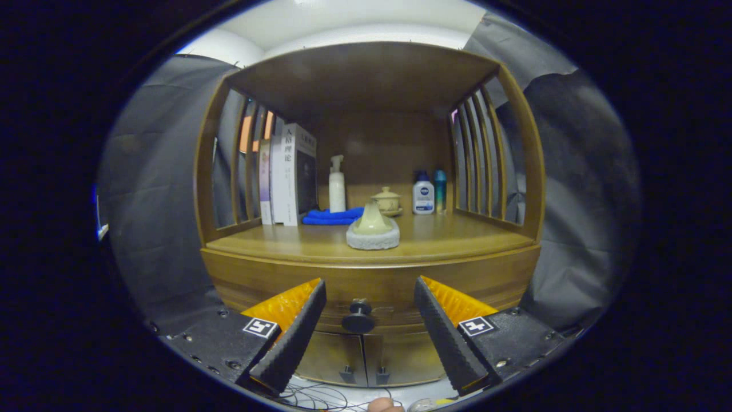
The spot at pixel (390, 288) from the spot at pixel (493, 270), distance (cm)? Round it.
I get 14 centimeters.

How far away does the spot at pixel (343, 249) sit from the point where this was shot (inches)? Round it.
Approximately 9 inches.

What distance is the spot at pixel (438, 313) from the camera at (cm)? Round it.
Maybe 9 centimeters.

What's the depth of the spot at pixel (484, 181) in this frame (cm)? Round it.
38 centimeters or so.

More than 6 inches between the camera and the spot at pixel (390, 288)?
Yep.

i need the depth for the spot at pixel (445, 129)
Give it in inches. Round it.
20 inches from the camera.

